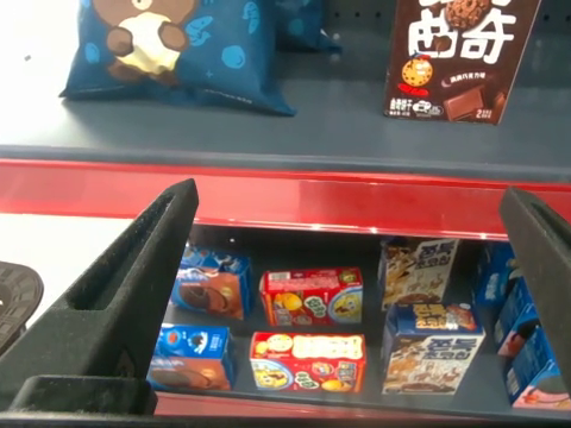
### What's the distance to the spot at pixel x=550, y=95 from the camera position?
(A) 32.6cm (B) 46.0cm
(A)

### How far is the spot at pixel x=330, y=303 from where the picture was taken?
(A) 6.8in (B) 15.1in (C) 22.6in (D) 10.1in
(C)

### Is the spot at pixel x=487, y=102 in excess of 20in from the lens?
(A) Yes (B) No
(B)

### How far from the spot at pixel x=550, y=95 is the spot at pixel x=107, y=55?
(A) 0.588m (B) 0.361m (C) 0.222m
(B)

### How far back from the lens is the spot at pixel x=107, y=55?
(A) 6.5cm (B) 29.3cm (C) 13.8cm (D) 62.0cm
(B)

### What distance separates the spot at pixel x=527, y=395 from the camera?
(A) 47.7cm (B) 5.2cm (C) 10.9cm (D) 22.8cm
(A)

